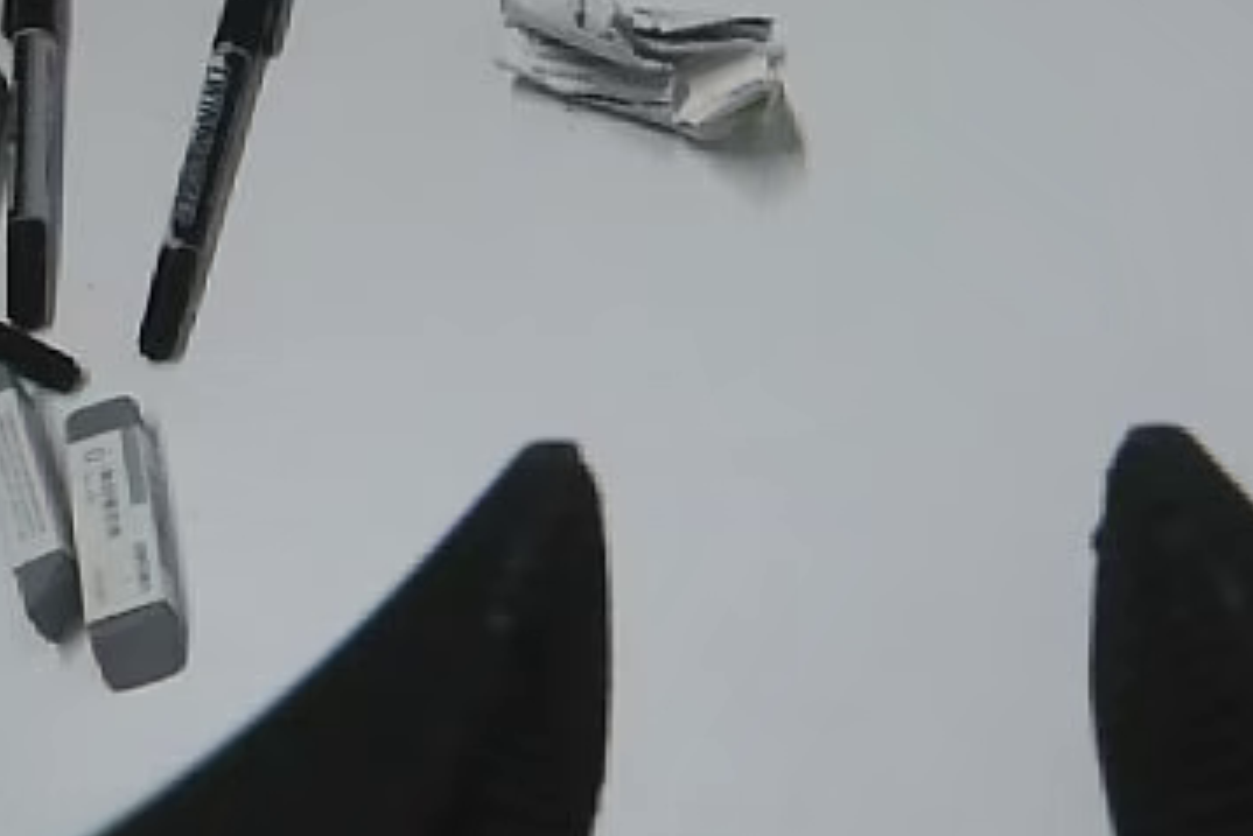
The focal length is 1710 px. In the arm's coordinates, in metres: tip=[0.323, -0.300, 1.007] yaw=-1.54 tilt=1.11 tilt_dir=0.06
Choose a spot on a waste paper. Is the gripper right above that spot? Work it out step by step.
Waste paper: pixel (642, 57)
Where the gripper would land: below the image
Error right in the image ≈ -0.057 m
Error up in the image ≈ 0.231 m
Image right, in the arm's axes = (cos(yaw), sin(yaw)) = (cos(-1.54), sin(-1.54)) = (0.031, -1.000)
Image up, in the arm's axes = (-sin(yaw), cos(yaw)) = (1.000, 0.031)
Move = error right · image right + error up · image up = -0.057 · (0.031, -1.000) + 0.231 · (1.000, 0.031) = (0.229, 0.064) m
Target = tip + move = (0.323, -0.300) + (0.229, 0.064) = (0.552, -0.236) m
Length of the move = √(0.229² + 0.064²) = 0.238 m
Lined up (within 0.02 m)? 0.238 ≥ 0.02, so no
